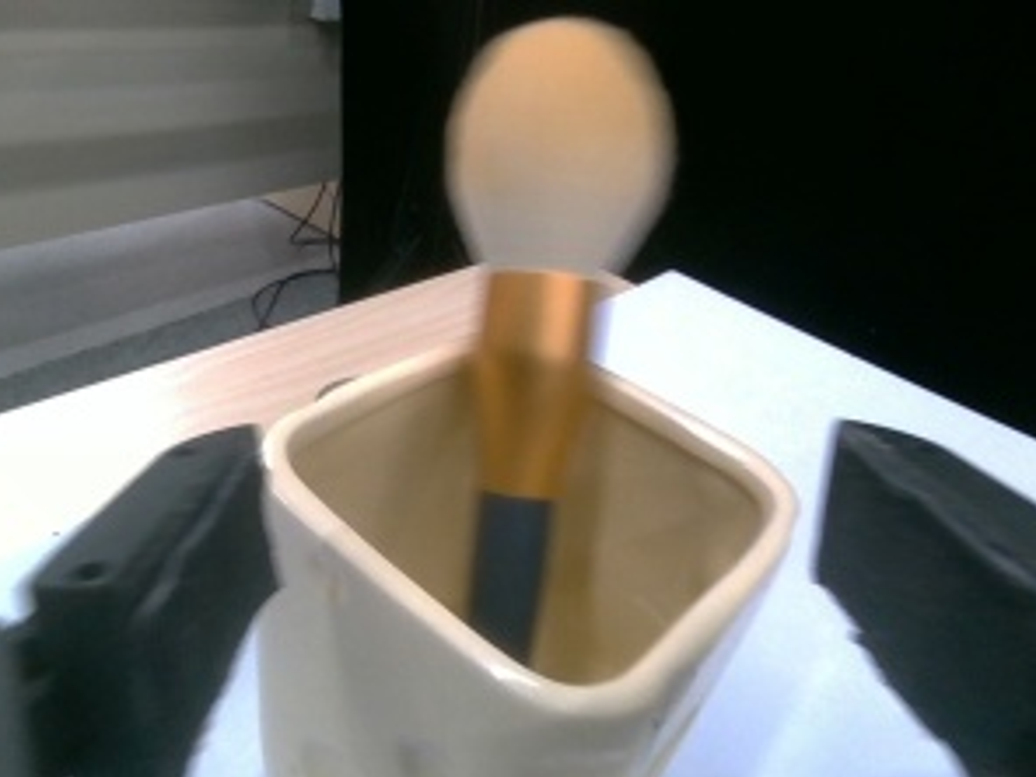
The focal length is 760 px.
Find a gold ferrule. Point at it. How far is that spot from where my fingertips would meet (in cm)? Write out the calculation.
Where the fingertips would meet: pixel (540, 464), depth ≈ 11.2 cm
Gold ferrule: pixel (526, 369), depth ≈ 14.9 cm
Forward = object depth - fingertip depth = 14.9 - 11.2 = 3.7 cm
Right of the fingertips ≈ 0.1 cm
Down from the fingertips ≈ -1.6 cm
Distance = √(forward² + right² + down²) = √(3.7² + 0.1² + (-1.6)²) = 4.0 cm
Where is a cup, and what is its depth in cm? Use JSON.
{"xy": [435, 743], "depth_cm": 11.6}
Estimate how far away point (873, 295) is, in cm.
83.6
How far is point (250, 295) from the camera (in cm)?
173.0
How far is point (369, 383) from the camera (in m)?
0.15
